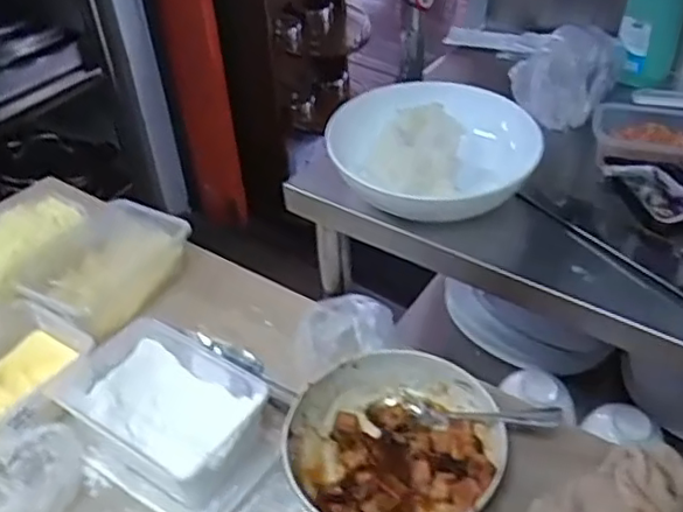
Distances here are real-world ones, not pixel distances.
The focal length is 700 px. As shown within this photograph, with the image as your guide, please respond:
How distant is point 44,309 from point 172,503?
252 mm

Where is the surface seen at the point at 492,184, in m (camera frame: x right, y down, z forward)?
(0.153, -0.072, 0.699)

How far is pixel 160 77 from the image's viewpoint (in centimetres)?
195.0

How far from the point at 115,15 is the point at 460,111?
1331mm

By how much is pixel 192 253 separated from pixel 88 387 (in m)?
0.24

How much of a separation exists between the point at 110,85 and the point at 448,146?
140.0 centimetres

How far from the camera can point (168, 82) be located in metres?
1.97

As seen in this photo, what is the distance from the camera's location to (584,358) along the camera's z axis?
94.4 cm

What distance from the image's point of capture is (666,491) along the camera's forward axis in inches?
21.93

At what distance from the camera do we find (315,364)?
75.7 cm

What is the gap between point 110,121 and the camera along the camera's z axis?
1960 mm

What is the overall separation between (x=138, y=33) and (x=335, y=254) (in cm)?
127.7

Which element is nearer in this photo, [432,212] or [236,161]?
[432,212]

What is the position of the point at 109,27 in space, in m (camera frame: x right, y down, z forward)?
(-0.578, -0.575, 1.822)

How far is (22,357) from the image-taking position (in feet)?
2.47

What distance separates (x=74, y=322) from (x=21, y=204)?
243 mm

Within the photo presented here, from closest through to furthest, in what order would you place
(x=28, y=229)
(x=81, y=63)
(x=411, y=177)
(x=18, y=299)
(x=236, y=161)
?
(x=411, y=177) → (x=18, y=299) → (x=28, y=229) → (x=81, y=63) → (x=236, y=161)

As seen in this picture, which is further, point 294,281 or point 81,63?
point 294,281

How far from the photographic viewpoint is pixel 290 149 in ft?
6.71

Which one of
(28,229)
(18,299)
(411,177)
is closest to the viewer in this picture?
(411,177)

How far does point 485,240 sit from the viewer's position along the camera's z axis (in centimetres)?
65.9

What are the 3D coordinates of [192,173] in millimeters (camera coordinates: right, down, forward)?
(-440, -247, 2142)

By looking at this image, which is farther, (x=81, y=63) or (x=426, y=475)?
(x=81, y=63)
